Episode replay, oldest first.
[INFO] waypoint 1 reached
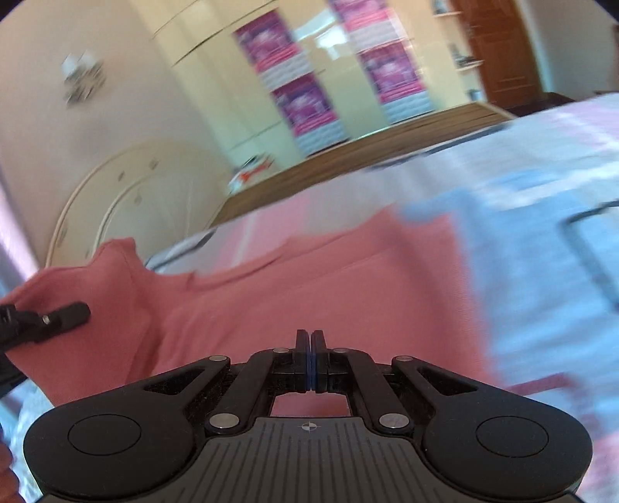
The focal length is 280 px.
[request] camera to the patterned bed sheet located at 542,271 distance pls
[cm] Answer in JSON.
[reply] {"value_cm": 15.9}
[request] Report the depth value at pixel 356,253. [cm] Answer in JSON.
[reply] {"value_cm": 28.1}
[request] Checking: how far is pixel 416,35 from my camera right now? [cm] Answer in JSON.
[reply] {"value_cm": 158.3}
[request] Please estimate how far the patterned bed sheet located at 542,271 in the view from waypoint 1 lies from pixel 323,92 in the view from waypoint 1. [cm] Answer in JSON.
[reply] {"value_cm": 230.2}
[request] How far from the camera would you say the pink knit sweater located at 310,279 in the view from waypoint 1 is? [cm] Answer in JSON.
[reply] {"value_cm": 28.9}
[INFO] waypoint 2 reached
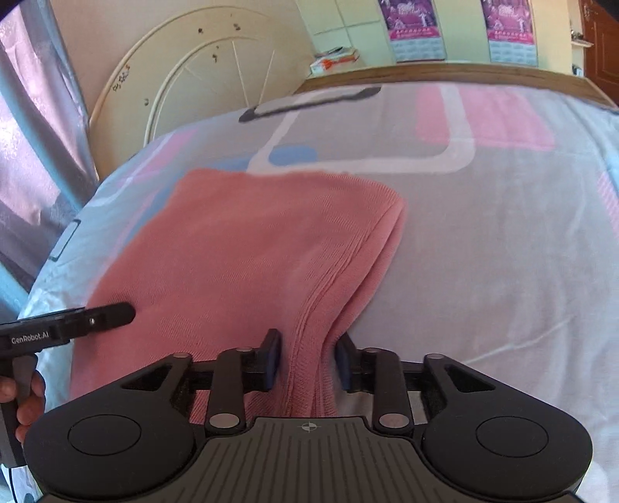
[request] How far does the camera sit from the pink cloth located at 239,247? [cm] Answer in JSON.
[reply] {"value_cm": 16.5}
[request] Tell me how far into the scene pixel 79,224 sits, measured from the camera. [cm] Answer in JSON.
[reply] {"value_cm": 42.5}
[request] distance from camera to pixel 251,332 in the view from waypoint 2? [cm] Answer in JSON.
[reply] {"value_cm": 13.1}
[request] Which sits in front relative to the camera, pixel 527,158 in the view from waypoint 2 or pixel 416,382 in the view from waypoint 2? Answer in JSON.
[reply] {"value": "pixel 416,382 in the view from waypoint 2"}
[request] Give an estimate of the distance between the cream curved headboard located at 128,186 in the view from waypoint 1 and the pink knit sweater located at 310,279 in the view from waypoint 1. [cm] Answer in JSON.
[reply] {"value_cm": 143.3}
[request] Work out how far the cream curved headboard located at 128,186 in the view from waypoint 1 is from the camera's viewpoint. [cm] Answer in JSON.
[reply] {"value_cm": 127.4}
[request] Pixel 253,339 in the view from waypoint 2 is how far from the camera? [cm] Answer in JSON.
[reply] {"value_cm": 12.8}
